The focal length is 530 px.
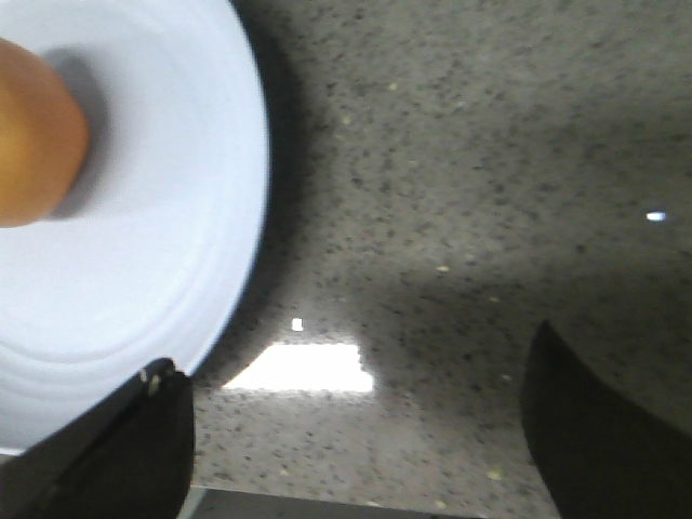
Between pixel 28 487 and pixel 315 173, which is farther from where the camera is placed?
pixel 315 173

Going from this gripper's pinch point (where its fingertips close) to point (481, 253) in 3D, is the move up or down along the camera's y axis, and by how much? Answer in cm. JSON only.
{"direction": "up", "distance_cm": 3.0}

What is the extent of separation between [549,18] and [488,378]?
130 millimetres

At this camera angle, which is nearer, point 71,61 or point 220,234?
point 220,234

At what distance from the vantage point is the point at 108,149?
0.778ft

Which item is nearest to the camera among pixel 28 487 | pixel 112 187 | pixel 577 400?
pixel 28 487

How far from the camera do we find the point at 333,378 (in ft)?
0.668

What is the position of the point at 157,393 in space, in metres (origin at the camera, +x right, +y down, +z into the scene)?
(-0.034, 0.027, 0.098)

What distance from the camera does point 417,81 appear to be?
0.203 metres

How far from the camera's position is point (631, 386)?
17.6 centimetres

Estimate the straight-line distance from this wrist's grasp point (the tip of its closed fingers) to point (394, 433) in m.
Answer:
0.089

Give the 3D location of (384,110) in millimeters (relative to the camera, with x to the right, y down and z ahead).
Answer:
(16, -52, 205)

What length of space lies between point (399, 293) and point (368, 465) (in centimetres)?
6.4

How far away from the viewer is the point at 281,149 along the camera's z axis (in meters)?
0.216

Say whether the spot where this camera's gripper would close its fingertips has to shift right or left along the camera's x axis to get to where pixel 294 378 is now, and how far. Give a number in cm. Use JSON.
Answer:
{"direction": "left", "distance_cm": 2.2}

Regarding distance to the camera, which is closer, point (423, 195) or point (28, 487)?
point (28, 487)

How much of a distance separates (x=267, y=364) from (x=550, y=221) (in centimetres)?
11.9

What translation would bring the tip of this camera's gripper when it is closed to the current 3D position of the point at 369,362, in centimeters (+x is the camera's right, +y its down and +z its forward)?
(0.7, 1.2, 8.4)

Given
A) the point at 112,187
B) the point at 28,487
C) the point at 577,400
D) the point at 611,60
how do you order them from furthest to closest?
the point at 112,187 > the point at 611,60 > the point at 577,400 > the point at 28,487

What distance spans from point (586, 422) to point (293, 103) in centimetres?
16.6

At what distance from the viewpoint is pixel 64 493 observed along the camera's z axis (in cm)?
6.9

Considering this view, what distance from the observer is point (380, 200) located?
0.203 meters

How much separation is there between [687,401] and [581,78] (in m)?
0.113

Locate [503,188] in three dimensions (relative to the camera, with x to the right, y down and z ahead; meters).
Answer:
(0.058, -0.021, 0.192)

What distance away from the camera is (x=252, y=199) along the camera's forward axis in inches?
7.58

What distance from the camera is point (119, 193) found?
0.234m

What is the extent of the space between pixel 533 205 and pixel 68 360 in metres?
0.204
